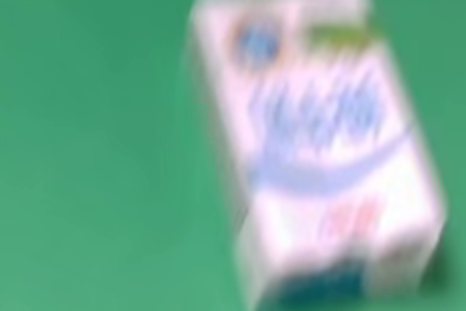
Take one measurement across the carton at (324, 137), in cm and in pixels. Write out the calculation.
Actual size ≈ 6.4 cm
Edge pixels: (219, 158), (413, 120)
Size in pixels = √((413 − 219)² + (158 − 120)²) = 198 px
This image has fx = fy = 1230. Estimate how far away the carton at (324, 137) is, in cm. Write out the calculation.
Distance from the camera = focal length × actual size ÷ size in pixels = 1230 × 6.4 ÷ 198 = 39.8 cm
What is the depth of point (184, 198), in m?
0.421
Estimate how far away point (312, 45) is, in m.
0.415
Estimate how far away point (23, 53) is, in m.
0.442
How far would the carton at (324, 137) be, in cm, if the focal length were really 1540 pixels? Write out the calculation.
Distance from the camera = focal length × actual size ÷ size in pixels = 1540 × 6.4 ÷ 198 = 49.8 cm
